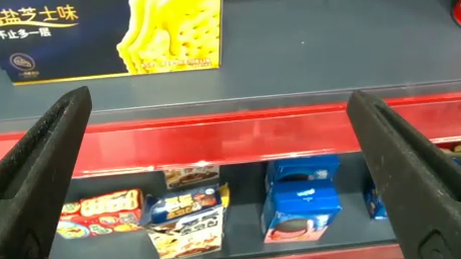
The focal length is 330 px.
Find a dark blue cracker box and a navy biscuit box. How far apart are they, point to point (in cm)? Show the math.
Dark blue cracker box: pixel (301, 206), depth ≈ 47.4 cm
Navy biscuit box: pixel (90, 4), depth ≈ 20.3 cm
Gap in the image plane ≈ 29.6 cm
Depth gap = 47.4 − 20.3 = 27.1 cm
Distance = √(gap in the image plane² + depth gap²) = √(29.6² + 27.1²) = 40.1 cm
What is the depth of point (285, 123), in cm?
23.5
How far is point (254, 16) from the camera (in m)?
0.291
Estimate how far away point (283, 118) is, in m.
0.232
